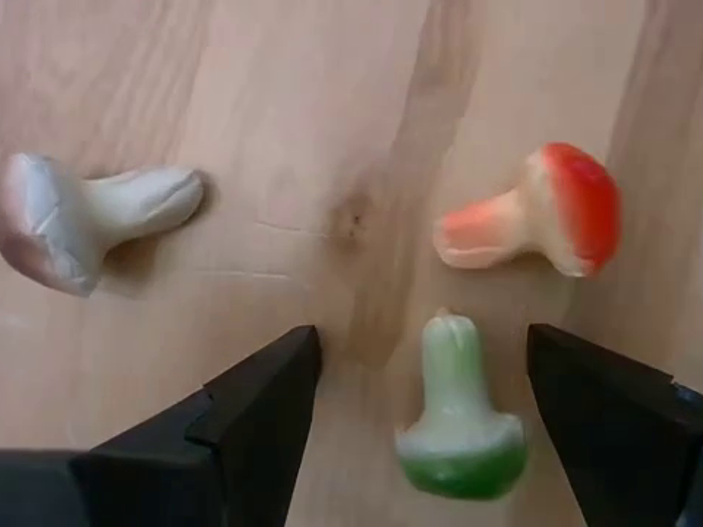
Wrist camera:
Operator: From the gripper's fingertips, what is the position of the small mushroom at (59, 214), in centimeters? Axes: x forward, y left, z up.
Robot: (-2.7, 6.5, 2.8)
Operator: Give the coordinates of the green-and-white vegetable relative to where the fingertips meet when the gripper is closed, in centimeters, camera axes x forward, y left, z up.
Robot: (-2.1, -0.7, -1.4)
